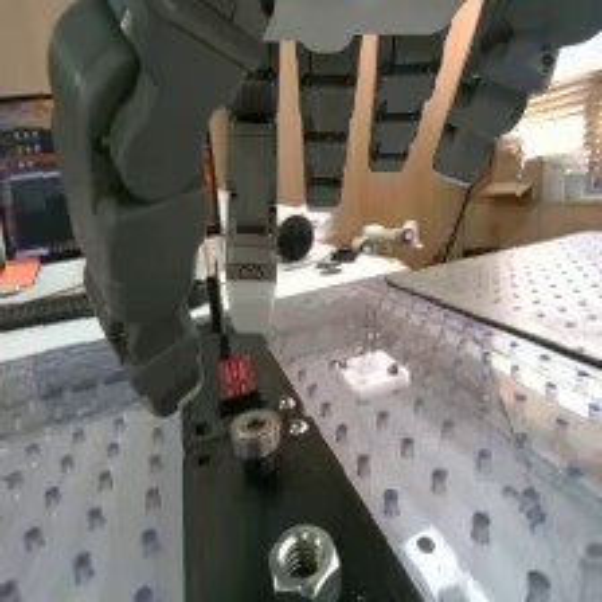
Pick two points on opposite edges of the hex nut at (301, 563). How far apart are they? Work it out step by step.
Physical span: about 2.0 cm
Endpoints: (270, 563), (339, 563)
Span in the image = 339 - 270 = 69 px
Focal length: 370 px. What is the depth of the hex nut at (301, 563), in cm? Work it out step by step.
Distance = focal length * physical span / span in the image = 370 * 2.0 / 69 = 10.7 cm
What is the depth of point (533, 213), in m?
2.698
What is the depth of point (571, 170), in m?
2.486
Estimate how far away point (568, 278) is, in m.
0.409
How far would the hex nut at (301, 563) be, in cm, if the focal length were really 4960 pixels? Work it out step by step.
Distance = focal length * physical span / span in the image = 4960 * 2.0 / 69 = 143.8 cm
